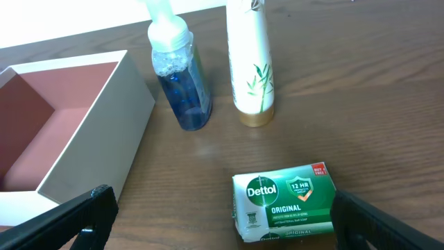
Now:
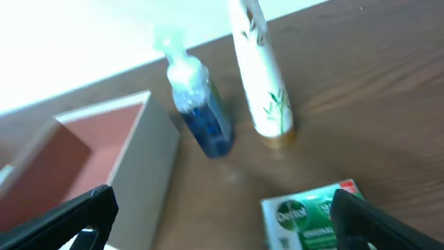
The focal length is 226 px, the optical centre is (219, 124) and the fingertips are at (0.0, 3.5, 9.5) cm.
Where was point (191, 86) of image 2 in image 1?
[173, 48]
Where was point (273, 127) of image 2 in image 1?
[253, 103]
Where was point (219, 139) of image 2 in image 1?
[196, 111]
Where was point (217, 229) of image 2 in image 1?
[184, 200]
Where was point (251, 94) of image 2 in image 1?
[236, 65]
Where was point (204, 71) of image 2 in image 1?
[189, 35]
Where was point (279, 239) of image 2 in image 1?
[247, 213]
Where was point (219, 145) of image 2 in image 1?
[195, 117]
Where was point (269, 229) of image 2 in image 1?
[238, 203]
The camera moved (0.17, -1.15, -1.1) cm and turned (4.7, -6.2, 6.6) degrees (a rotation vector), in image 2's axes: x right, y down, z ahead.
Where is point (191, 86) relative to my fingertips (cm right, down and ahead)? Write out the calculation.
Same point in image 1: (173, 48)
Lens distortion: small, but the point shifts too little to triangulate reliably
Estimated depth ≈ 24.6 cm
Right of the camera = (x - centre x) · depth / focal length = (191 - 219) · 24.6 / 226 = -3.0 cm
Down from the camera = (y - centre y) · depth / focal length = (86 - 124) · 24.6 / 226 = -4.1 cm
From the fingertips = (right, down, depth) - fingertips = (-3.0, -4.1, 24.6) - (0.0, 3.5, 9.5) = (-3.0, -7.6, 15.1) cm
Between the fingers? no
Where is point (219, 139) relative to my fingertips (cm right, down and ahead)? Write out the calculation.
Same point in image 1: (196, 111)
Lens distortion: small
Corrected for the turn = (196, 111) rotated by (-4.7, 6.2, -6.6) degrees = (220, 131)
Shift in y = 131 - 139 = -8 px, too small to triangulate
Estimated depth ≈ 29.1 cm
Right of the camera = (x - centre x) · depth / focal length = (219 - 219) · 29.1 / 226 = 0.0 cm
Down from the camera = (y - centre y) · depth / focal length = (139 - 124) · 29.1 / 226 = 1.9 cm
From the fingertips = (right, down, depth) - fingertips = (0.0, 1.9, 29.1) - (0.0, 3.5, 9.5) = (0.0, -1.6, 19.6) cm
Between the fingers? no
